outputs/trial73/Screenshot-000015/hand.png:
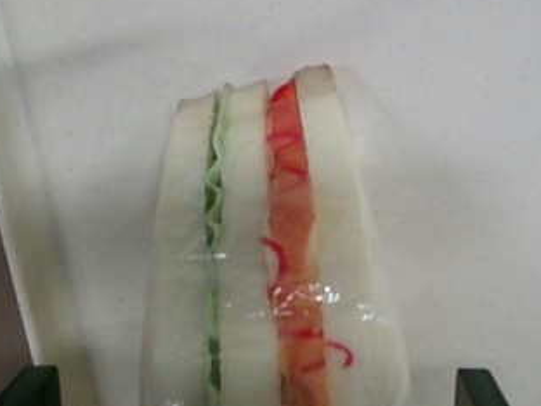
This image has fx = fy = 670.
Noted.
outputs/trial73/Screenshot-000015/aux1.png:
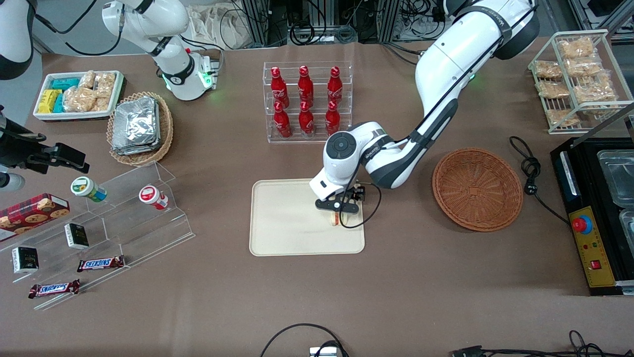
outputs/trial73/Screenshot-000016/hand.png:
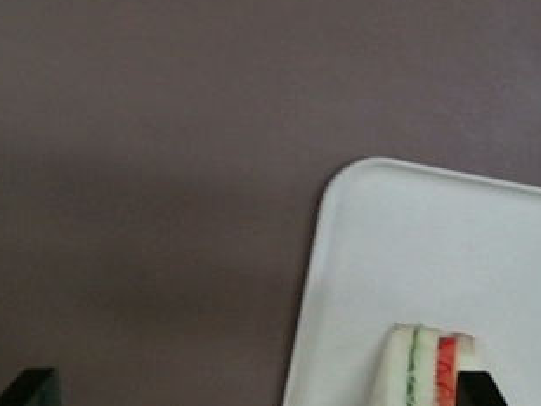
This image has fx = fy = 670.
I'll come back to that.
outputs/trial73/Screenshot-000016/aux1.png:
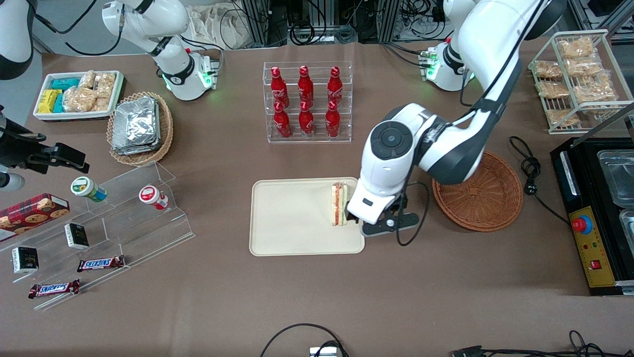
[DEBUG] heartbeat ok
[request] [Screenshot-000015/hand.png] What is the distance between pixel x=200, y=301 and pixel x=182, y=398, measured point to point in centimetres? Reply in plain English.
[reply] Around 2.1 cm, point to point.
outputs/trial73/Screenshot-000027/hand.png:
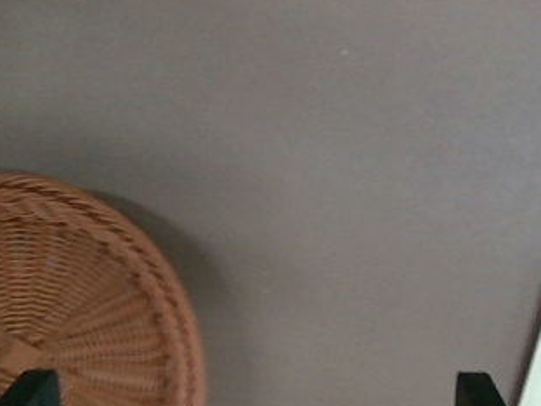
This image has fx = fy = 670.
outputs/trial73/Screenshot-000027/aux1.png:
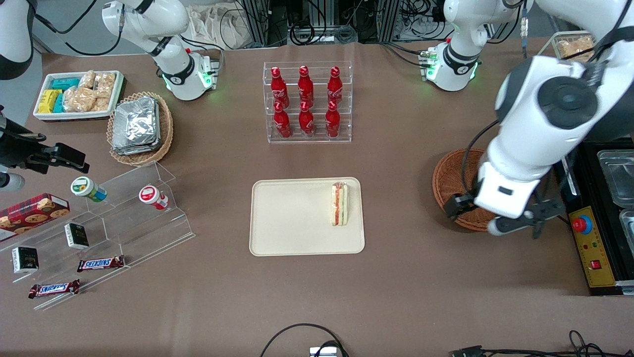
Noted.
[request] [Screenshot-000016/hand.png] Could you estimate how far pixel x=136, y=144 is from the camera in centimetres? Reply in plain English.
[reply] That's 40.3 cm.
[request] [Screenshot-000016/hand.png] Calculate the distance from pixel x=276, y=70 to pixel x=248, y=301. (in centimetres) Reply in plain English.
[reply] About 13.8 cm.
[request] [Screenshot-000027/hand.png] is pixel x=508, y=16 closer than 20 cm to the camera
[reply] no
